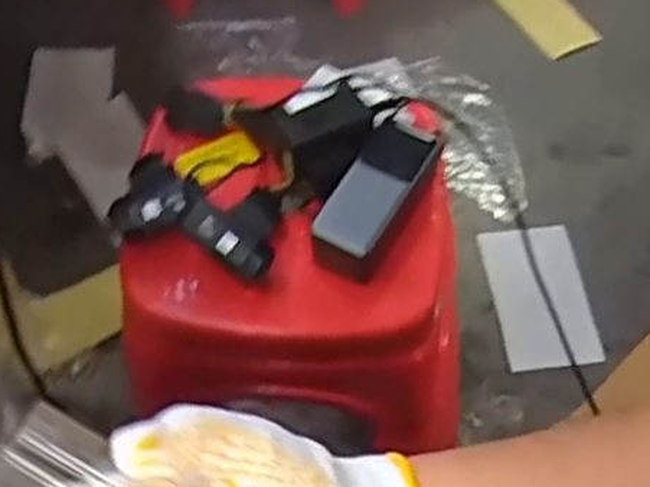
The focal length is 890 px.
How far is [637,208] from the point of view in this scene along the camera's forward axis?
1330 millimetres

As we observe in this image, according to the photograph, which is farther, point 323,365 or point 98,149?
point 98,149

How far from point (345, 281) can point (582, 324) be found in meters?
0.570

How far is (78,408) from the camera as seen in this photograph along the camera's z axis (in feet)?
3.570

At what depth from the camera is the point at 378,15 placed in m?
1.457

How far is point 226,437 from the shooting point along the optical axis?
35.1 cm

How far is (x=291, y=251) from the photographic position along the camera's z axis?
0.725m

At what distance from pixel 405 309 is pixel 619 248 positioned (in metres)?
0.675

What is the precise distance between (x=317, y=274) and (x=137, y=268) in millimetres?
143

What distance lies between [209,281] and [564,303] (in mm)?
627

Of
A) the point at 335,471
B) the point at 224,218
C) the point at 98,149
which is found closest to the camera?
the point at 335,471

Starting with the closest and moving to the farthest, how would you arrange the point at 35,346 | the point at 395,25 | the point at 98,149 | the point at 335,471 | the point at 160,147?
1. the point at 335,471
2. the point at 160,147
3. the point at 35,346
4. the point at 98,149
5. the point at 395,25

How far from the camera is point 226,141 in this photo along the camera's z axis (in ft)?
2.543

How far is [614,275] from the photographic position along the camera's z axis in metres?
1.243

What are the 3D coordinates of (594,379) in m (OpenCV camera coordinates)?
(0.360, 0.182, 1.166)

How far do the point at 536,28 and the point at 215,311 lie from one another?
0.993 m

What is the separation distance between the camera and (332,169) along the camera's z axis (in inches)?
28.38

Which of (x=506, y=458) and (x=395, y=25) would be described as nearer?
(x=506, y=458)

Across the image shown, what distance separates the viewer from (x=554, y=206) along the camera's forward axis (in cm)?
135.0

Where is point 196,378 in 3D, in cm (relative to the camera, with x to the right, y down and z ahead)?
(-10.8, 11.4, 74.3)

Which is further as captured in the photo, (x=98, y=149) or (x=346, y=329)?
(x=98, y=149)

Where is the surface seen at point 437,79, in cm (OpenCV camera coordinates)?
(17.8, -25.7, 141.4)

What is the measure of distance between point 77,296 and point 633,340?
0.732 meters
